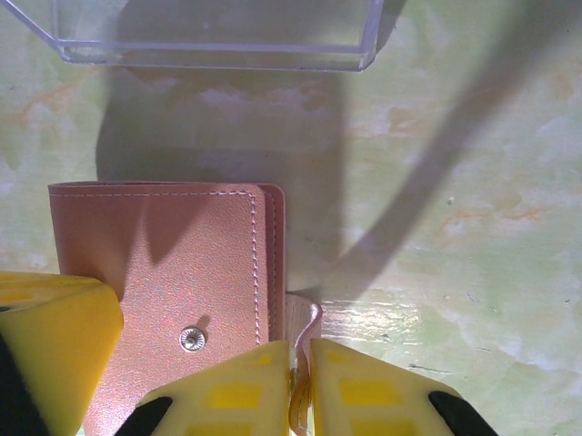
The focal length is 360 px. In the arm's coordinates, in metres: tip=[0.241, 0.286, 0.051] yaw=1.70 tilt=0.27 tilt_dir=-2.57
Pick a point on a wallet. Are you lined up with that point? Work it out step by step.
Wallet: at (188, 253)
Where the gripper would land: (311, 298)
Error right in the image ≈ -0.036 m
Error up in the image ≈ 0.022 m
Image right, in the arm's axes = (cos(yaw), sin(yaw)) = (cos(1.70), sin(1.70)) = (-0.129, 0.992)
Image up, in the arm's axes = (-sin(yaw), cos(yaw)) = (-0.992, -0.129)
Move = error right * image right + error up * image up = -0.036 * (-0.129, 0.992) + 0.022 * (-0.992, -0.129) = (-0.017, -0.039) m
New position = tip + move = (0.241, 0.286) + (-0.017, -0.039) = (0.224, 0.247) m
Length of the move = sqrt((-0.017)^2 + (-0.039)^2) = 0.043 m
Lined up (within 0.02 m)? 0.043 >= 0.02, so no
